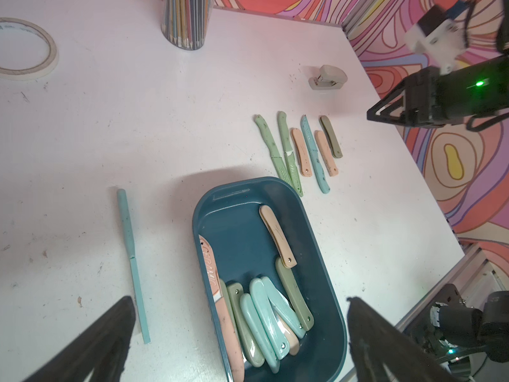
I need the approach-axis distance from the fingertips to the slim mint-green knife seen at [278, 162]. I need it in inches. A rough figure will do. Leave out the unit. 12
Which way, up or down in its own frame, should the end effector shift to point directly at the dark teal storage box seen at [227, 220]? down
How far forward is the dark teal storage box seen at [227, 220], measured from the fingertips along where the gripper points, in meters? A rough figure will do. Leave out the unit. 0.20
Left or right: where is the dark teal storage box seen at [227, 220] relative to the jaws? left
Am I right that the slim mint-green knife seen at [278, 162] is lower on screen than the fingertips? no
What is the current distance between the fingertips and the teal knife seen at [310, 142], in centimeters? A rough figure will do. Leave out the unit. 40
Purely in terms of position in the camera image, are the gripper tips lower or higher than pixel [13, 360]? higher
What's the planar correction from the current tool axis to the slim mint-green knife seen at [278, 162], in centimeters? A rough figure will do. 8 right and 5 down
